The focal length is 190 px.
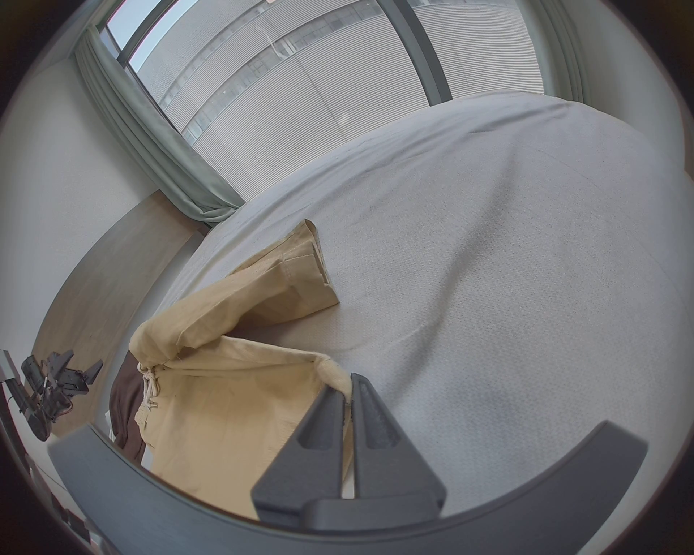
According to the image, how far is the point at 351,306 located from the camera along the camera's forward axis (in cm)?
14.3

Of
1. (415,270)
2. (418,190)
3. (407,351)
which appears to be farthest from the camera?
(418,190)

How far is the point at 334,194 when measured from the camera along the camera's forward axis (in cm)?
31.7

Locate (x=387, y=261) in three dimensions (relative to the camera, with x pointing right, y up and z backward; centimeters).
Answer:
(3.4, 1.3, -15.4)

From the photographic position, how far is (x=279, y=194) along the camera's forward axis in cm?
60.9

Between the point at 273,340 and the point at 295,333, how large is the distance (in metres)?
0.023

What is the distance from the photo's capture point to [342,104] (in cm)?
77.0

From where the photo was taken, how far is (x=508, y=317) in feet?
0.269

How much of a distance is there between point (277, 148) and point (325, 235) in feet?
3.445

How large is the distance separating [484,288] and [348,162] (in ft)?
1.535

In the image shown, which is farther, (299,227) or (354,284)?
(299,227)

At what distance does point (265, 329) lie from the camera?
0.165 m

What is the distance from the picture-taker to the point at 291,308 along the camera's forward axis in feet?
0.473

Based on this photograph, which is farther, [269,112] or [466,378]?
[269,112]

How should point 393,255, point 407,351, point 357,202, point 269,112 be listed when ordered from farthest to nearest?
point 269,112
point 357,202
point 393,255
point 407,351

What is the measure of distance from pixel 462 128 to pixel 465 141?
101 millimetres

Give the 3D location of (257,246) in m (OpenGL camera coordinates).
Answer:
(-0.176, 0.062, -0.346)

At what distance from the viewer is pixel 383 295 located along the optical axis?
13.4 cm

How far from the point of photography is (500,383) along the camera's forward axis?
0.066m

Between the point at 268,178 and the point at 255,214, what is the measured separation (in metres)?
0.609

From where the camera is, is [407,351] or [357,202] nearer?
[407,351]

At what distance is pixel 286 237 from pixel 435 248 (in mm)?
216

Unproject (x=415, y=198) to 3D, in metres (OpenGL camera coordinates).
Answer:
(0.077, 0.088, -0.194)
